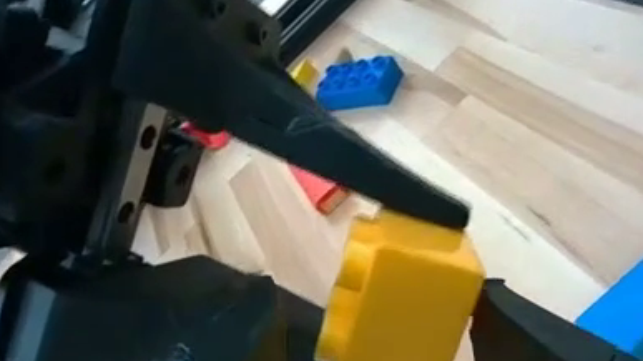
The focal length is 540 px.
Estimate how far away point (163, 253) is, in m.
0.47
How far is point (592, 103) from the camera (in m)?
0.29
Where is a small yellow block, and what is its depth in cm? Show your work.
Position in the image: (411, 276)
Opposite edges: (331, 295), (463, 334)
Apparent size = √((463 − 331)² + (334 − 295)²) = 138 px
Actual size ≈ 2.4 cm
Distance from the camera = focal length × actual size / apparent size = 540 × 2.4 / 138 = 9.4 cm
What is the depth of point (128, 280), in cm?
13.0
